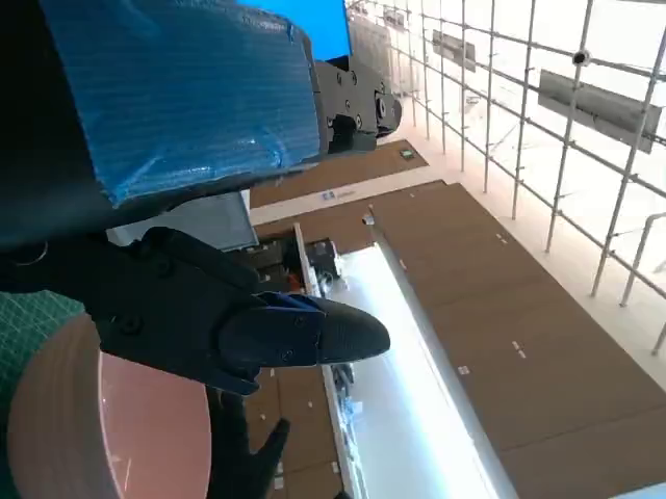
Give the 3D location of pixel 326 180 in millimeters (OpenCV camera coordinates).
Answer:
(-58, -775, 4417)

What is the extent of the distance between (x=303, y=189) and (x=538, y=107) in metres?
2.291

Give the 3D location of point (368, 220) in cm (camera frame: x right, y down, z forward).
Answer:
(34.3, -28.7, 376.5)

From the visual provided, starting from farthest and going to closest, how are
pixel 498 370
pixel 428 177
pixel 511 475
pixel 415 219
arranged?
1. pixel 428 177
2. pixel 415 219
3. pixel 498 370
4. pixel 511 475

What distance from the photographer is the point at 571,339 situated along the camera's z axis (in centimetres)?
238.7

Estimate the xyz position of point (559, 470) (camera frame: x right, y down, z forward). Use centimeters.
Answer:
(105.8, 101.6, 187.7)

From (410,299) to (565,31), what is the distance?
219.8 centimetres

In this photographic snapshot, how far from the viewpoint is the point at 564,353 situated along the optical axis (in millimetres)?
2324

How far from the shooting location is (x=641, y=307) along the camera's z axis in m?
2.677

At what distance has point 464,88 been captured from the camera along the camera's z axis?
163.19 inches

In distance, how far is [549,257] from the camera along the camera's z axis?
10.298 ft

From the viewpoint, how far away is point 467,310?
8.768 feet

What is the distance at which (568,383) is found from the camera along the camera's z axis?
219.0 cm

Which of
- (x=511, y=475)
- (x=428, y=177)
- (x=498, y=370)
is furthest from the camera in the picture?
(x=428, y=177)

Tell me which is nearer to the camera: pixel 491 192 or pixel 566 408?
pixel 566 408

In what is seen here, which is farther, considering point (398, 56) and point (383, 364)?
point (398, 56)

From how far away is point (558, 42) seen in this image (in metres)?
2.942

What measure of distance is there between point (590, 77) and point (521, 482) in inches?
102.23

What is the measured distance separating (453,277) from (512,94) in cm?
182.9

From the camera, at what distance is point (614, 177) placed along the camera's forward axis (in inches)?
109.38

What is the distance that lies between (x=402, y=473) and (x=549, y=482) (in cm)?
72.4

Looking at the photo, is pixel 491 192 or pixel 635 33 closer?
pixel 635 33

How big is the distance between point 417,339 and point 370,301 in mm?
476
